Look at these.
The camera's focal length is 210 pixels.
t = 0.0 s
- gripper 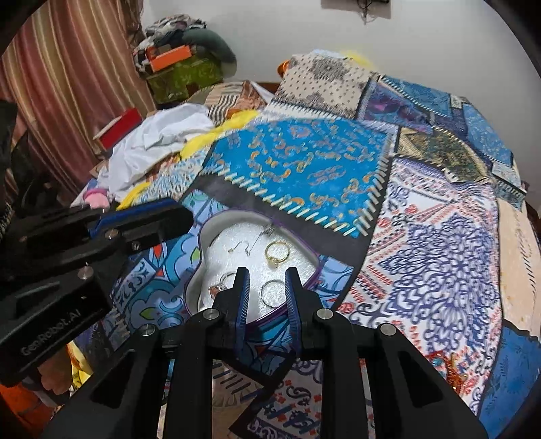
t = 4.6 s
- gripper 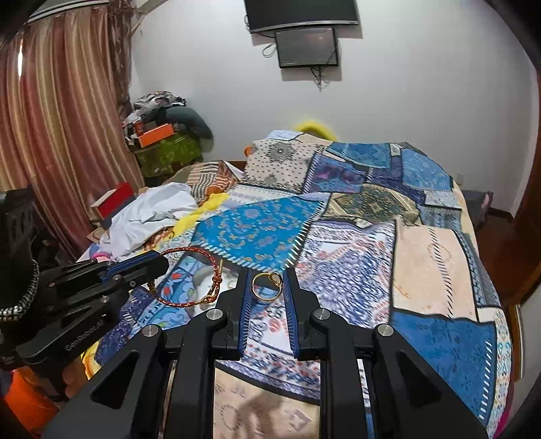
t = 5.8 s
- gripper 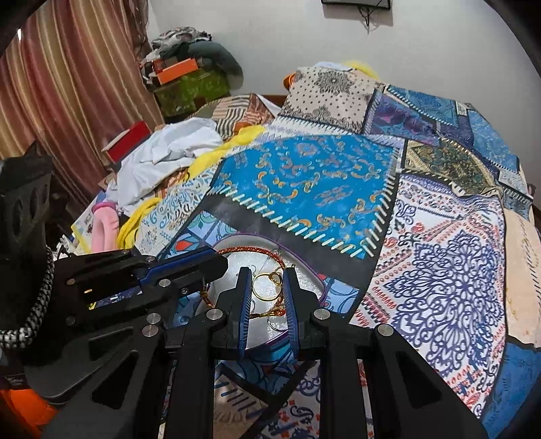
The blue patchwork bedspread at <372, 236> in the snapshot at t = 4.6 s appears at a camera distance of 301 mm.
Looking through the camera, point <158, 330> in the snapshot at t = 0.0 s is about 67 mm away.
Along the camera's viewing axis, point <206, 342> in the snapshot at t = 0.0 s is 63 mm out.
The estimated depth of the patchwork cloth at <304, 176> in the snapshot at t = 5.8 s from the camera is 253 mm.
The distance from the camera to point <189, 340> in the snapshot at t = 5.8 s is 64 mm.
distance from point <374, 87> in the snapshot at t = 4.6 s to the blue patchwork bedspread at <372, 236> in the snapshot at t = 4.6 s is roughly 1279 mm
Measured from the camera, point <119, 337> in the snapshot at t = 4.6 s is 255 mm away.
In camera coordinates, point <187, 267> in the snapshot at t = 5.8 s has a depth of 122 mm.
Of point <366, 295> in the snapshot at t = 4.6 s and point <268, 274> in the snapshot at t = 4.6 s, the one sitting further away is point <268, 274> in the snapshot at t = 4.6 s.
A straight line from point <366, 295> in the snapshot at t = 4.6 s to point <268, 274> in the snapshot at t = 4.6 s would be 157 mm long.
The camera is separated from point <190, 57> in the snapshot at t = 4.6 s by 1267 mm.
